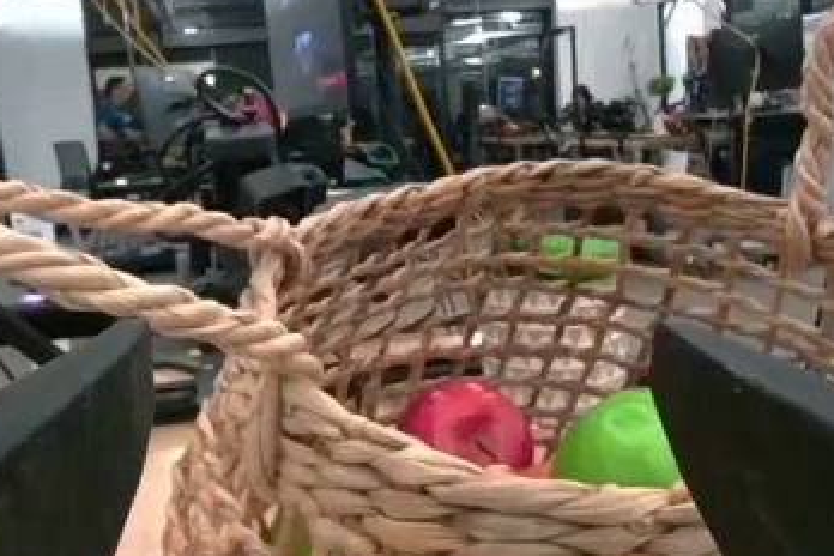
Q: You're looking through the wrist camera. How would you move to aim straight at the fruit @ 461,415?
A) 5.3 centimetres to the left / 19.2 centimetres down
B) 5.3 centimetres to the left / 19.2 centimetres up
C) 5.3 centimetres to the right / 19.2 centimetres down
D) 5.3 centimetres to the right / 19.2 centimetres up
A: C
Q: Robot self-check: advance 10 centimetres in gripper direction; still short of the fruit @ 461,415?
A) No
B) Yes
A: B
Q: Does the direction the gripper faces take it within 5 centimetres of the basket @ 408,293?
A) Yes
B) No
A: B
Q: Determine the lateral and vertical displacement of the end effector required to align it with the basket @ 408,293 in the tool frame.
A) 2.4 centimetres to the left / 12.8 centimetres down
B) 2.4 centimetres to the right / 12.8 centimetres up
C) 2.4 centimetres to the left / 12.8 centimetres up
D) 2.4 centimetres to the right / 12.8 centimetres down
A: D
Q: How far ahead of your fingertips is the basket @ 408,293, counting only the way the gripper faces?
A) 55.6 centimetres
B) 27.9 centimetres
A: B
